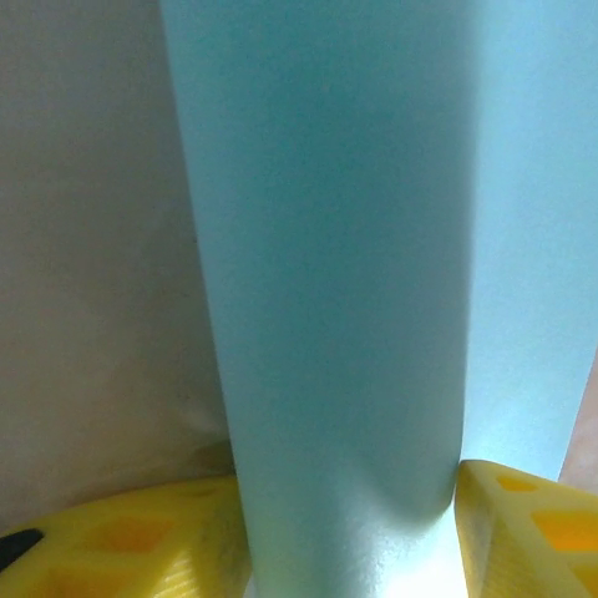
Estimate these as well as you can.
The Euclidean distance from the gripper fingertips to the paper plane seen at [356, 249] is 2.1 in.
